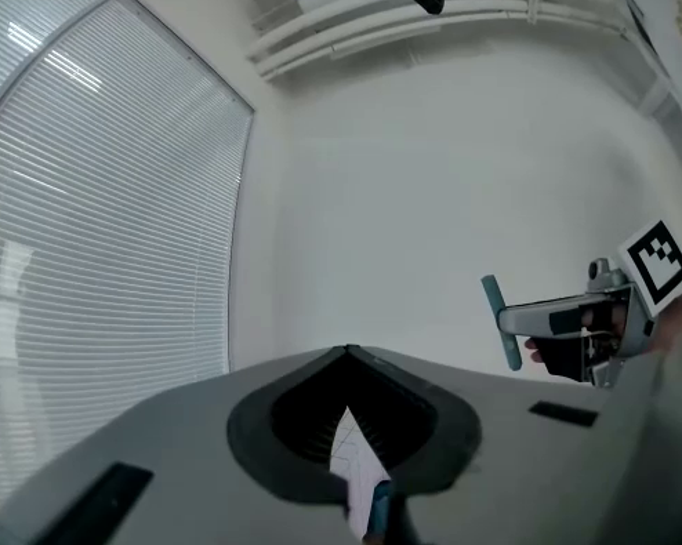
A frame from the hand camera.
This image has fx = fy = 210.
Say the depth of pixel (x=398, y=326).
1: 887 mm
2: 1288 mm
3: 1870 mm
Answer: 1: 887 mm
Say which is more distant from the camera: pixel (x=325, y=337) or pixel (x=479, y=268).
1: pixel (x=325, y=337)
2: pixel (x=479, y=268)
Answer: 1: pixel (x=325, y=337)
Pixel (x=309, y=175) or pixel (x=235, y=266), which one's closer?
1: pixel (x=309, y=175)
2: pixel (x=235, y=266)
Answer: 2: pixel (x=235, y=266)
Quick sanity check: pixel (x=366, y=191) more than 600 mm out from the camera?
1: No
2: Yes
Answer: 2: Yes
